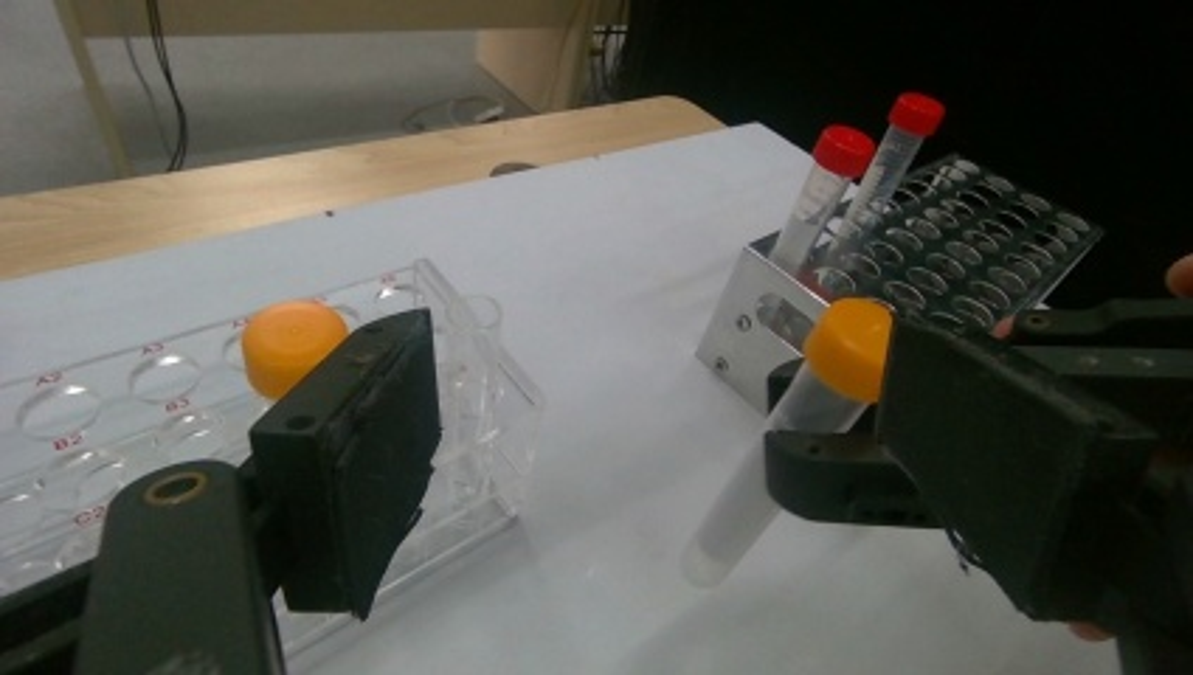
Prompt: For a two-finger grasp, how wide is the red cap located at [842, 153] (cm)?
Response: 2.1 cm, roughly.

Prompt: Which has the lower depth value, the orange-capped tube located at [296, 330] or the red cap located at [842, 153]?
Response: The orange-capped tube is closer to the camera.

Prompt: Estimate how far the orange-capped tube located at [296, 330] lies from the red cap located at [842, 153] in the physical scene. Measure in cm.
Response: That's roughly 20.1 cm.

